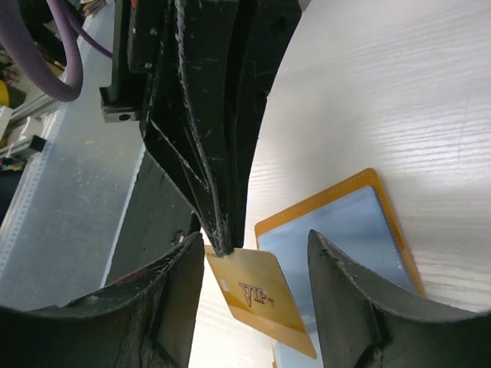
camera to the yellow-orange credit card at pixel column 249, row 275 distance pls
Answer:
6.4 in
